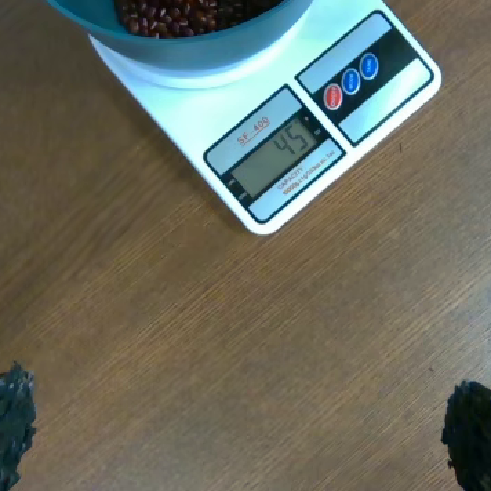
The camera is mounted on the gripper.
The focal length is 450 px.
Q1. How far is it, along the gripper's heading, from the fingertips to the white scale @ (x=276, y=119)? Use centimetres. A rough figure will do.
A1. Projected onto the approach axis, the distance from the fingertips to the white scale @ (x=276, y=119) comes to 20 centimetres.

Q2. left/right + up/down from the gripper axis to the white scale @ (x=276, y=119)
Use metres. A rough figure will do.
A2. Aligning the claw with the white scale @ (x=276, y=119) in gripper coordinates takes 0.02 metres right and 0.02 metres up.

